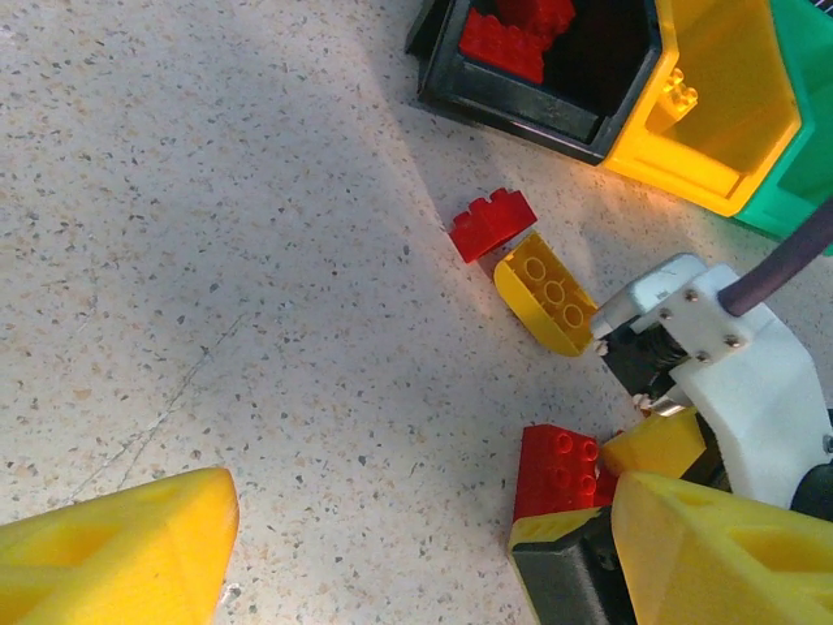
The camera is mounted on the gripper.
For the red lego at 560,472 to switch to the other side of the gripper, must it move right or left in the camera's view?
Left.
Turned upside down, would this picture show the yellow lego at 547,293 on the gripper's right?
No.
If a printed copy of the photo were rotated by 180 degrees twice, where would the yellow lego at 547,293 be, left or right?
Right.
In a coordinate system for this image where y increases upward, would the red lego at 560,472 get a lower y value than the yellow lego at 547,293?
Yes.
